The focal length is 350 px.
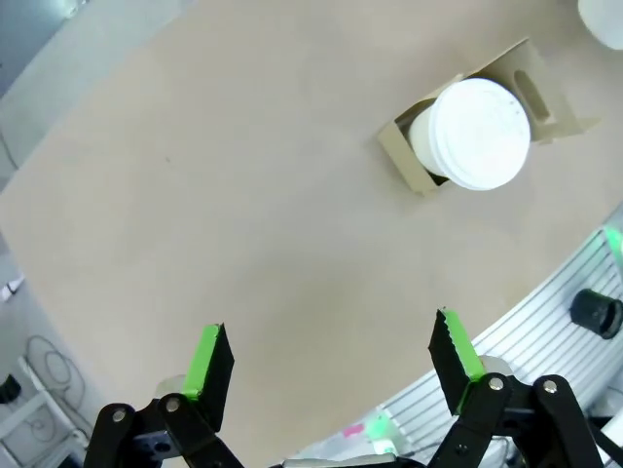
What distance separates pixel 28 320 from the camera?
4.490 feet

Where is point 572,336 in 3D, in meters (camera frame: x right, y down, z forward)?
(0.568, 0.212, 0.599)

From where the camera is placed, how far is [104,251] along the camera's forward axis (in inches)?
17.07

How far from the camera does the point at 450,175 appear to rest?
0.864ft

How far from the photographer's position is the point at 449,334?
11.6cm

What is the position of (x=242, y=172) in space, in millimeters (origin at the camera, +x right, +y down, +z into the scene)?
(-84, -82, 422)

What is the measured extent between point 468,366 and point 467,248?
0.365m

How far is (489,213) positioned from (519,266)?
9.2 centimetres

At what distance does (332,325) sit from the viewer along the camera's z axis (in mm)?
443

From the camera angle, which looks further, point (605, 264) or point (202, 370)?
point (605, 264)

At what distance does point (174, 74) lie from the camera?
1.337 ft

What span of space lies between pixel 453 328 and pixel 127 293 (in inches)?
17.55

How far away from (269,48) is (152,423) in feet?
1.428

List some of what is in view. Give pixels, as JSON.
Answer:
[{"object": "carrier", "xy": [416, 162]}]

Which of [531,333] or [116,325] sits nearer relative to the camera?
[116,325]

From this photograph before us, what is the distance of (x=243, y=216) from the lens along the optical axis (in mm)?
428

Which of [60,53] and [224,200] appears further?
[60,53]

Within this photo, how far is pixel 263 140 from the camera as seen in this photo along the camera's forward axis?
1.370ft
